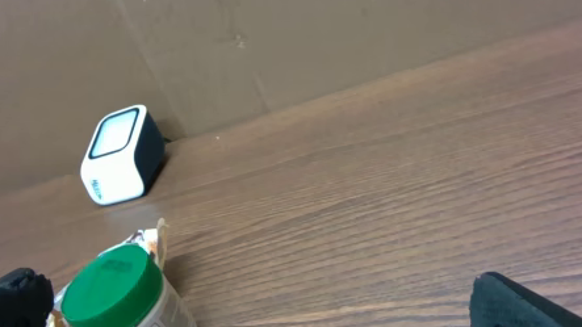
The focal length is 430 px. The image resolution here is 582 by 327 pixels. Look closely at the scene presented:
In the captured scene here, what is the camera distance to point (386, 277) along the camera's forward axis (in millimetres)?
318

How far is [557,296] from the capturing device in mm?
263

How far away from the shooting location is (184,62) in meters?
0.622

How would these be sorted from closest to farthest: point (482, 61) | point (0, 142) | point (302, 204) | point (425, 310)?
point (425, 310) < point (302, 204) < point (482, 61) < point (0, 142)

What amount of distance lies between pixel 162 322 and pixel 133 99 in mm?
459

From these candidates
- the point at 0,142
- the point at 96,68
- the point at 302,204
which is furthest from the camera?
the point at 0,142

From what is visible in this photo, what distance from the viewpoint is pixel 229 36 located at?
0.594 metres

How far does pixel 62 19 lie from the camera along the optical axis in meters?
0.601

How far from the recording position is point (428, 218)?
351 mm

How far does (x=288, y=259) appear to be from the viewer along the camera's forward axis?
0.371 metres

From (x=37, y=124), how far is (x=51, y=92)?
0.078 metres

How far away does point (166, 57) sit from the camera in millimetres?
620

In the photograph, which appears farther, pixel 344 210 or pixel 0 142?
pixel 0 142

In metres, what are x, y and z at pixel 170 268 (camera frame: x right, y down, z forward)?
(-0.119, 0.103, 0.418)

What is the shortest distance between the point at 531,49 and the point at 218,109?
1.412 ft

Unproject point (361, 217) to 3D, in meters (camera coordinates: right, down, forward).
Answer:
(0.061, 0.047, 0.381)

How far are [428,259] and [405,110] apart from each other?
23.2 centimetres

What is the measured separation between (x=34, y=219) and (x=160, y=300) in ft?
1.518

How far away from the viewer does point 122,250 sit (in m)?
0.314

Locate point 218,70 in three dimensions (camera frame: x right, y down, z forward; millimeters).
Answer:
(-108, -139, 624)

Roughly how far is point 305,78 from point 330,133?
130 millimetres

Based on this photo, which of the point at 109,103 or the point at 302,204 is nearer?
the point at 302,204

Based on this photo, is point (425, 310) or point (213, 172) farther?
point (213, 172)
